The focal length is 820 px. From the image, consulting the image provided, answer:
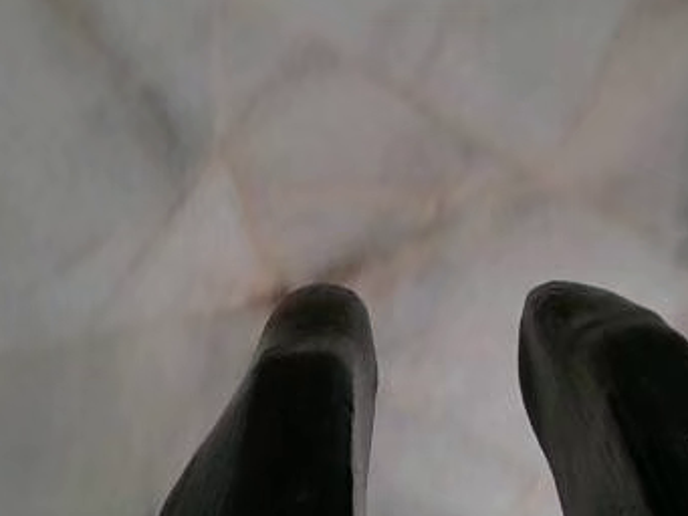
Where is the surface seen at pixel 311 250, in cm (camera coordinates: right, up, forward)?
(-2.8, 0.6, 72.0)

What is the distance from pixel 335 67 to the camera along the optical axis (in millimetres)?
771

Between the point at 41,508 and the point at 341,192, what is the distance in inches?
14.27

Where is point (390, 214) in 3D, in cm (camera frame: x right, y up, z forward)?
(4.2, 3.8, 73.2)

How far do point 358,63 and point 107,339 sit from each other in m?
0.341

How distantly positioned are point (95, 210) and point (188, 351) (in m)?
0.152

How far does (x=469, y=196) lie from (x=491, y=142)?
2.36 inches

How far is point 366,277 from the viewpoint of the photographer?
28.22 inches

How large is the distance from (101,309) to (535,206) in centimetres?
39.5

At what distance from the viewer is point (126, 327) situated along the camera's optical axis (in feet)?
2.284

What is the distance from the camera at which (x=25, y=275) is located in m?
0.705

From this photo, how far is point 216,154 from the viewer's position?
2.426ft

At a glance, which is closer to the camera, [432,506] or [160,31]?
[432,506]

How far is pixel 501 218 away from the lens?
0.739 meters

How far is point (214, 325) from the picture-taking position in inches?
27.52

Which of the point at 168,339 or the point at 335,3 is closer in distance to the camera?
the point at 168,339

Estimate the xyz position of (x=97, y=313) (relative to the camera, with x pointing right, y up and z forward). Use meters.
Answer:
(-0.209, -0.048, 0.698)

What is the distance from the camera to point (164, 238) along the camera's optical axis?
71.7 cm

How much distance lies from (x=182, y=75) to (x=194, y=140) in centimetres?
6.8

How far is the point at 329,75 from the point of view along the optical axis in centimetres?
76.8
